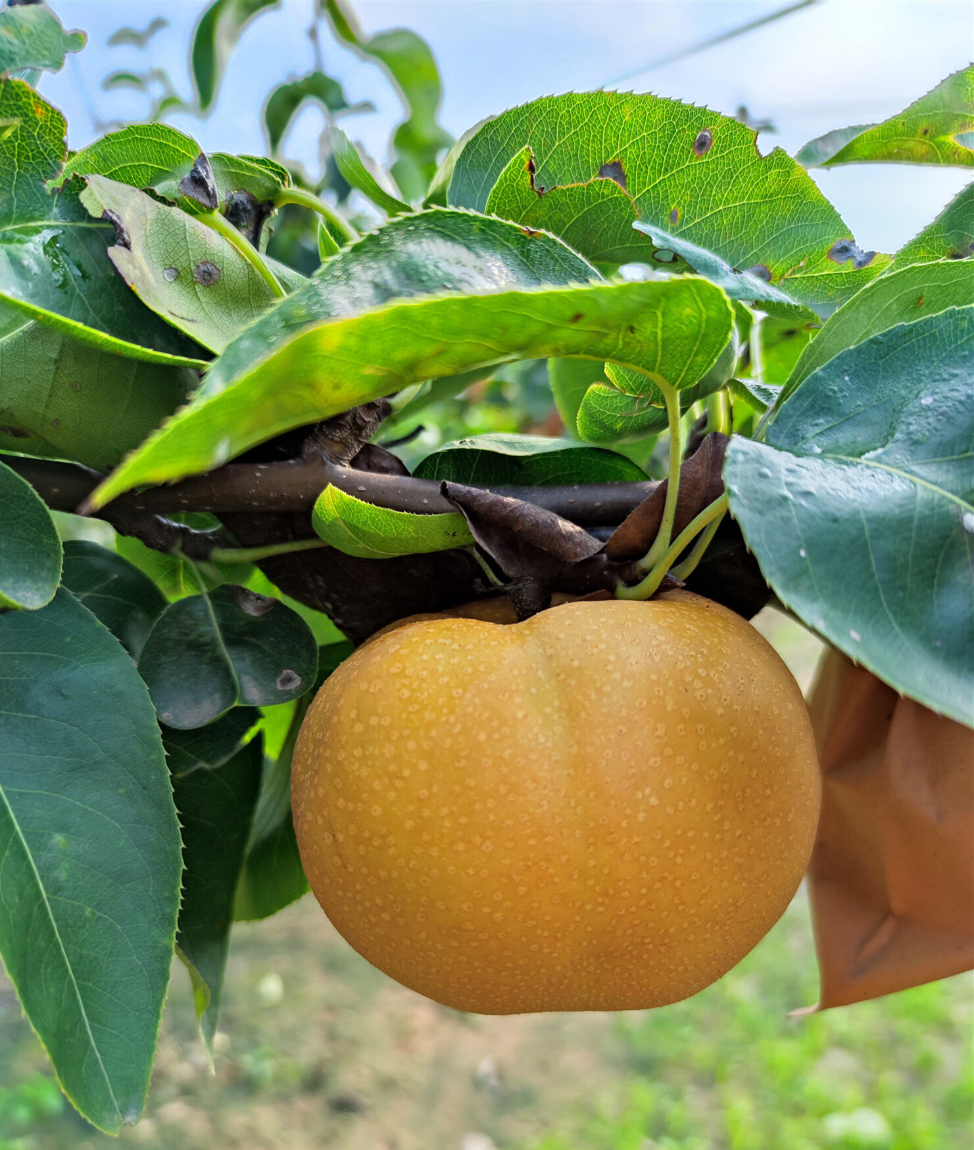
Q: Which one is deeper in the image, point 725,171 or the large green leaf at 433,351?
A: point 725,171
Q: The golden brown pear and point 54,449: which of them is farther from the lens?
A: point 54,449
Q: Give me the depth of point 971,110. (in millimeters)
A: about 323 millimeters
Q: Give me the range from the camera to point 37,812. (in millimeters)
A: about 265 millimeters
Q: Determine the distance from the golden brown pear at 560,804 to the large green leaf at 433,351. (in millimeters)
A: about 83 millimeters
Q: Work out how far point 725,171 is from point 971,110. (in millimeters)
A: about 68 millimeters
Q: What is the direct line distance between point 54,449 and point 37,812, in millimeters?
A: about 77 millimeters
